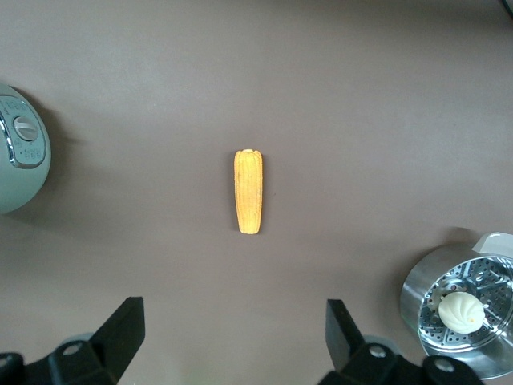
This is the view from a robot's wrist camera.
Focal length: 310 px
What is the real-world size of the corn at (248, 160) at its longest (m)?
0.16 m.
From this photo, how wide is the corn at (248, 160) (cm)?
5 cm.
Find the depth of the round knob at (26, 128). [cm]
50 cm.
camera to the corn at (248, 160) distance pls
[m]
0.55 m.
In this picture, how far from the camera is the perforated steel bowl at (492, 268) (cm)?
61 cm.
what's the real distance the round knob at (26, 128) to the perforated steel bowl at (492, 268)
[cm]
88 cm.
